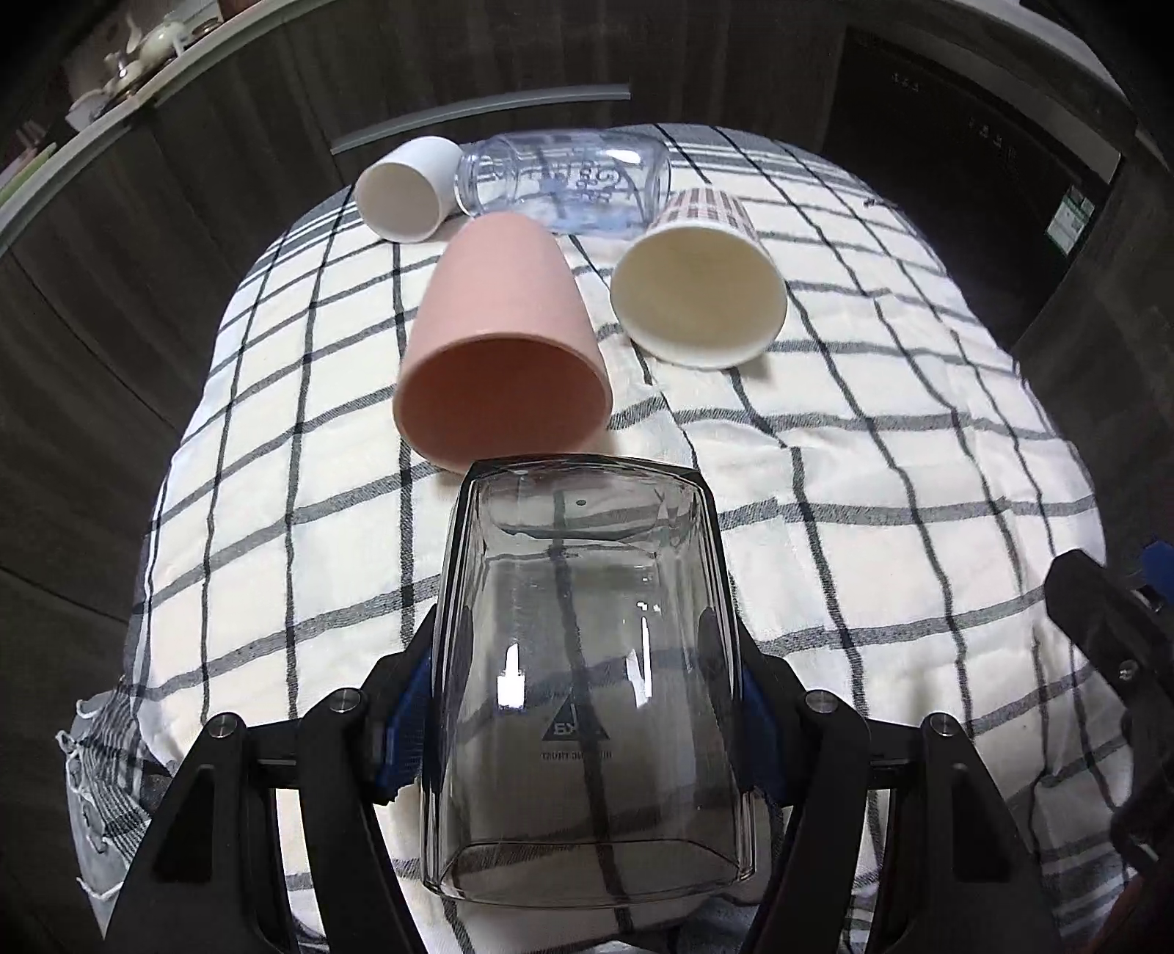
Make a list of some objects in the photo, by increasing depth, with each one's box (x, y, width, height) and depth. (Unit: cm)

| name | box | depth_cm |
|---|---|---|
| pink cup | [393, 212, 219, 261] | 14.4 |
| checkered tablecloth | [82, 126, 1048, 828] | 16.4 |
| paper cup | [610, 187, 177, 182] | 16.7 |
| clear plastic jar | [456, 129, 214, 109] | 20.5 |
| white cup | [354, 136, 108, 107] | 22.7 |

